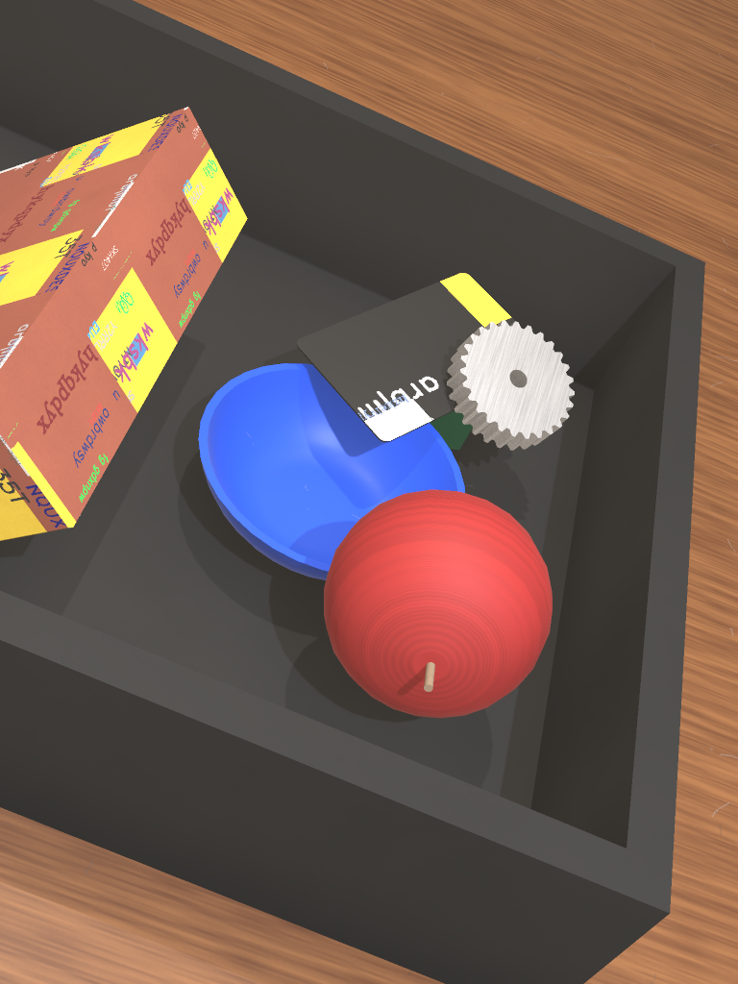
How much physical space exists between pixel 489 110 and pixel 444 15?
9.7 cm

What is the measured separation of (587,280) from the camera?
0.531m

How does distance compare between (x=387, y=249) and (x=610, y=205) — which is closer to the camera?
(x=387, y=249)

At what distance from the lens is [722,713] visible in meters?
0.469

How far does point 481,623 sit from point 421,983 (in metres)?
0.104

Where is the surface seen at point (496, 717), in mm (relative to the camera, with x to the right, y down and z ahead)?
(43, 76, 427)

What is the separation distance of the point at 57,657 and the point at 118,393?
0.098 m

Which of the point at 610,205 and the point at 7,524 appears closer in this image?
the point at 7,524

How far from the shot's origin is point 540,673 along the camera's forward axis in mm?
447

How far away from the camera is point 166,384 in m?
0.476

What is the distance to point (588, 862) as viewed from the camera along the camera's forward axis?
314 millimetres

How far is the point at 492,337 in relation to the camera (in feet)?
1.518

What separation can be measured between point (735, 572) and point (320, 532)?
185 mm

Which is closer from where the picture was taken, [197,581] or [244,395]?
[197,581]

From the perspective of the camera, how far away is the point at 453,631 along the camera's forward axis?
0.352 meters

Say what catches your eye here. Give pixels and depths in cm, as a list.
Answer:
- gear [510,385]: 45.9 cm
- bowl [307,464]: 46.8 cm

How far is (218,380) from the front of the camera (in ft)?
1.599

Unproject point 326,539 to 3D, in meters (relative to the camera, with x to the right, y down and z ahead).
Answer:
(-0.015, 0.017, 0.447)
